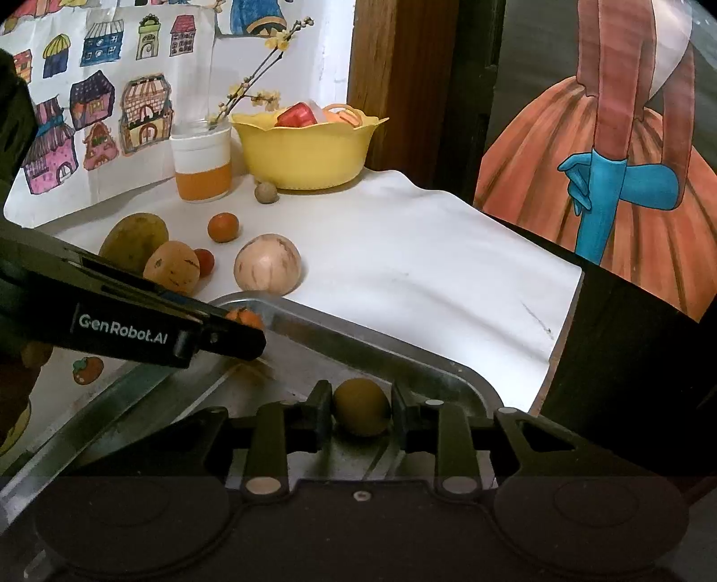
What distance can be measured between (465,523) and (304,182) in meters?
0.413

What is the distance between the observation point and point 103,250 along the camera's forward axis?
0.750 feet

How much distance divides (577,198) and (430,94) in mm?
345

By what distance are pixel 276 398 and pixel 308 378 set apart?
2.3 cm

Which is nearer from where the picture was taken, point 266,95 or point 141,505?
point 141,505

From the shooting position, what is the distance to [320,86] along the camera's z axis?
506 mm

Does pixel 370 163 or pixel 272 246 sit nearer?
pixel 272 246

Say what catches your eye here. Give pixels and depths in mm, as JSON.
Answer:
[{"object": "small dull-yellow round fruit", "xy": [361, 406], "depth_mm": 146}, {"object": "scalloped yellow plastic bowl", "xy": [309, 148], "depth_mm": 357}]

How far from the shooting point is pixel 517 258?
0.339m

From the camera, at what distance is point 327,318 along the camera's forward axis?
211 mm

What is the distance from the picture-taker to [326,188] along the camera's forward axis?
0.446 metres

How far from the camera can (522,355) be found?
0.211m

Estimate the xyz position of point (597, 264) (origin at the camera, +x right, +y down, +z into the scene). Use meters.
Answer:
(0.477, -0.090, 0.555)

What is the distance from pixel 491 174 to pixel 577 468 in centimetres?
68.2

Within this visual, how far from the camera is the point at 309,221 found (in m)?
0.361

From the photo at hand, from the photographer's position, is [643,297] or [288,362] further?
[643,297]

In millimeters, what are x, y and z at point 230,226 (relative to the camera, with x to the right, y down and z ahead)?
(-128, -81, 304)

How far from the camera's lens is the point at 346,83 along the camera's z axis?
0.480 meters
